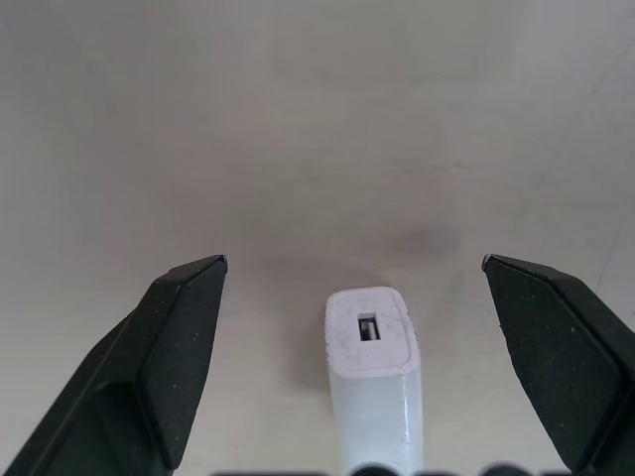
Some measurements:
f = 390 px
At which pixel can you see a white charger, and how far away, in inches? Not visible? Then just say "None".
=> (372, 371), 4 in
i need the depth for the spot at (408, 112)
Use inches. Round it. Reply in plain English.
=> Estimated at 4 in.
